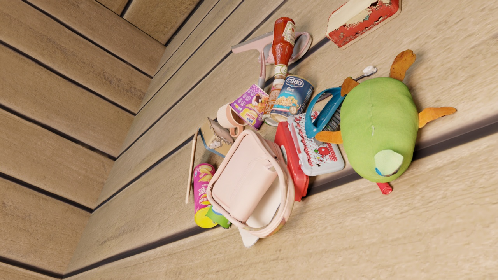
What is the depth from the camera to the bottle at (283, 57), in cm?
95.5
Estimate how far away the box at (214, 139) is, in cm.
116.2
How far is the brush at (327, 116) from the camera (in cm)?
71.7
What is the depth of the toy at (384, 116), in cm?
59.8
